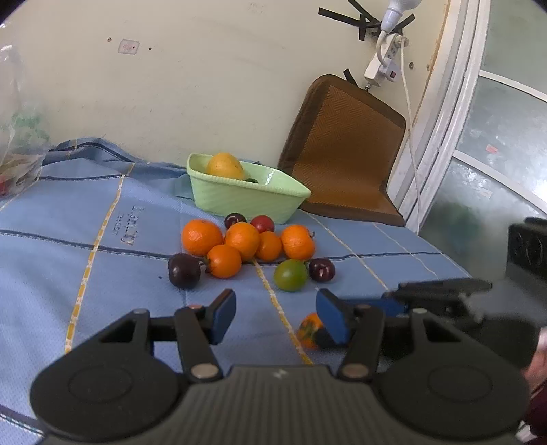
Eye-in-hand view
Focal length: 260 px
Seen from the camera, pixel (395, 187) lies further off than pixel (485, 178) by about twenty-three centimetres.
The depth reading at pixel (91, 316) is thirteen centimetres.
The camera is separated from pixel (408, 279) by thirty-three centimetres.
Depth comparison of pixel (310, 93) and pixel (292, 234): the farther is pixel (310, 93).
